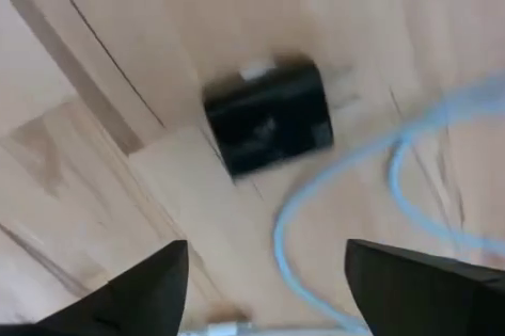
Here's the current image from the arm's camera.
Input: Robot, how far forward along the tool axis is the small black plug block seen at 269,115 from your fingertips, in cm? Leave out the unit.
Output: 3.3
